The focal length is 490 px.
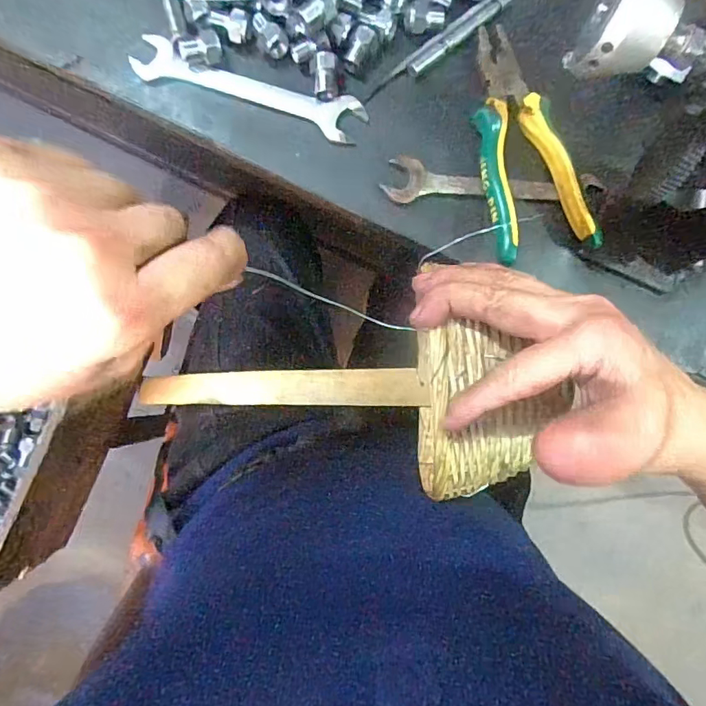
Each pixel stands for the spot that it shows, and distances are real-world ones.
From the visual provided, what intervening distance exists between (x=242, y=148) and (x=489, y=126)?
19.3 cm

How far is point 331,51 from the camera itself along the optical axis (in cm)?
37.8

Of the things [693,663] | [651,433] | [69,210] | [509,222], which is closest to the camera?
[69,210]

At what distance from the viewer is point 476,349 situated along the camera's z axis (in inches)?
10.08

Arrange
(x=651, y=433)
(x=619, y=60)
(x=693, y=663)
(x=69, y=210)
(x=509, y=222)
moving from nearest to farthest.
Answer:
(x=69, y=210) → (x=651, y=433) → (x=619, y=60) → (x=509, y=222) → (x=693, y=663)

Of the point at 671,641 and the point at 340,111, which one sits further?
the point at 671,641

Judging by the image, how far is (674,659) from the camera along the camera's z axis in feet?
3.410

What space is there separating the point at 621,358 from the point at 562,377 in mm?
24

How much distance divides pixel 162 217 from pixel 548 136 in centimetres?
33.4

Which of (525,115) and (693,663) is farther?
(693,663)

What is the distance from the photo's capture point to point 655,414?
0.665 ft

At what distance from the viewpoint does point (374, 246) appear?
401 millimetres

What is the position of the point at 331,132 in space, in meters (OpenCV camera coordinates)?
(-0.017, -0.175, 0.389)

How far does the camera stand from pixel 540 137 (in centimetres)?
39.2

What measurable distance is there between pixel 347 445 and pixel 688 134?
344 mm

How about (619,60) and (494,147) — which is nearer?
(619,60)

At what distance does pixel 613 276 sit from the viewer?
15.98 inches

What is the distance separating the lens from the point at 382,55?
0.389 metres

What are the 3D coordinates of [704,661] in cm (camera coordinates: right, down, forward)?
(71.7, 62.8, 100.0)

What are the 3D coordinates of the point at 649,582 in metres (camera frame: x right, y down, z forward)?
(0.655, 0.506, 1.086)

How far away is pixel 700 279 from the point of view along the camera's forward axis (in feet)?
1.349

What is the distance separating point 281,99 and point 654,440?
1.146 ft

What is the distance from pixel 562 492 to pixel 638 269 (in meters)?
0.934
